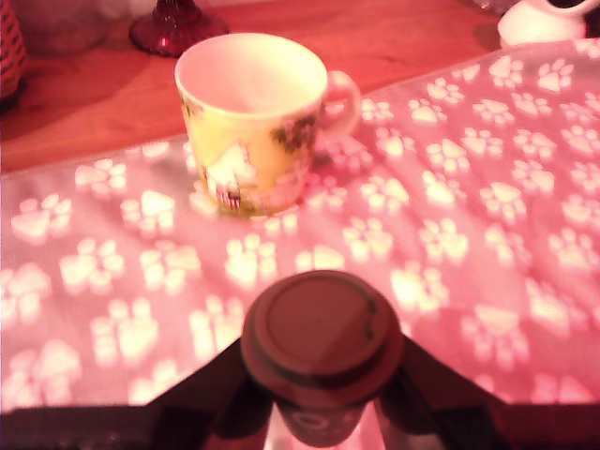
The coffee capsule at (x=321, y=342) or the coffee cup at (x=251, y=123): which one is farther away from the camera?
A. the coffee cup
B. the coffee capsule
A. the coffee cup
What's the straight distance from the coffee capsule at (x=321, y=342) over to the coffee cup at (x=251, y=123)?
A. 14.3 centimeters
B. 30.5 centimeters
A. 14.3 centimeters
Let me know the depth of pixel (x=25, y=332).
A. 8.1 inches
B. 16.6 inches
A. 8.1 inches
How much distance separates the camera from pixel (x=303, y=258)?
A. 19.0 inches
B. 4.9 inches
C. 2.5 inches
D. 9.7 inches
D. 9.7 inches
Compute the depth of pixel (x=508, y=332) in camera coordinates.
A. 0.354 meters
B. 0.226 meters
B. 0.226 meters
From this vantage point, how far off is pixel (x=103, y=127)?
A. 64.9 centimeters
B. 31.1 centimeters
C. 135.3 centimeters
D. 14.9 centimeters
B. 31.1 centimeters
